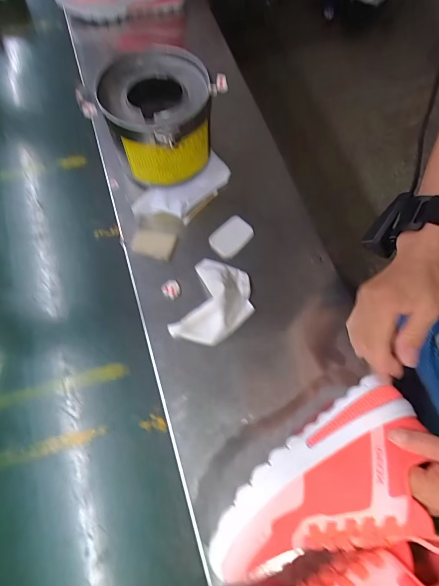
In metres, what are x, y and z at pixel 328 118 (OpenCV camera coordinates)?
(0.425, -0.683, 1.338)

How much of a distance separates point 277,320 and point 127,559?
0.315m

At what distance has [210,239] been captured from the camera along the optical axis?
46.5 centimetres

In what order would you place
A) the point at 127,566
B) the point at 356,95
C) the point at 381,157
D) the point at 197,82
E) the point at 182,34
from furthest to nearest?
1. the point at 381,157
2. the point at 356,95
3. the point at 182,34
4. the point at 197,82
5. the point at 127,566

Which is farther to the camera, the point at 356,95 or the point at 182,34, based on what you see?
the point at 356,95

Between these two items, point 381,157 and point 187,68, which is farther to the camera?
point 381,157

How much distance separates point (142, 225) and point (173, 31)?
479 mm

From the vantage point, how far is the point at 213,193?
1.635 ft

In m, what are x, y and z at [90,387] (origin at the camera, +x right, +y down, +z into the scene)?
(-0.162, 0.119, 0.430)

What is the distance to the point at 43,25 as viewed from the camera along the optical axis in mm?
630

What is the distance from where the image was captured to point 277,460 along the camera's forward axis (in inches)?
11.82

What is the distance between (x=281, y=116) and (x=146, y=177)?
948 millimetres

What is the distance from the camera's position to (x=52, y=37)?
634mm

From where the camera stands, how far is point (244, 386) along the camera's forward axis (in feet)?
1.319

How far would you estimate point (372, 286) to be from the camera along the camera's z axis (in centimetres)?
31.6

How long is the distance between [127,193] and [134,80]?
14.5 centimetres

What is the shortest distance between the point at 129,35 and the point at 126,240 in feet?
1.495

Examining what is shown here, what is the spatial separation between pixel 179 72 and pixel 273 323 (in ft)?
1.165

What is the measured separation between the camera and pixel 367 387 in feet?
1.120

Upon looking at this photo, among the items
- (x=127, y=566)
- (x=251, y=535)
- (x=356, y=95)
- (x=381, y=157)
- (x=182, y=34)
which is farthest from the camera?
(x=381, y=157)

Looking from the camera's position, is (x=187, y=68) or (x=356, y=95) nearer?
(x=187, y=68)

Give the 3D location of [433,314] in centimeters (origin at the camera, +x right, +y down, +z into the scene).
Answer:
(18.7, 1.9, 29.9)

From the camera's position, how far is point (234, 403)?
0.395 metres
